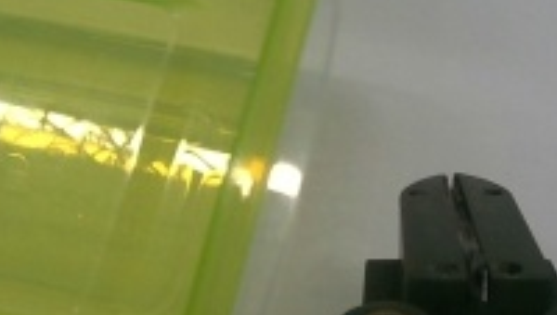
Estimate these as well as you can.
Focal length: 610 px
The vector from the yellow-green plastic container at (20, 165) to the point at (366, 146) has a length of 9.0cm.
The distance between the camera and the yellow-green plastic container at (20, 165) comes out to 17.4cm.
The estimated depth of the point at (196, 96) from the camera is 17.2cm.
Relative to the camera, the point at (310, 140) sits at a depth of 16.2cm.
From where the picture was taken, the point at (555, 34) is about 15.9cm away.
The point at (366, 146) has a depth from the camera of 15.9cm.
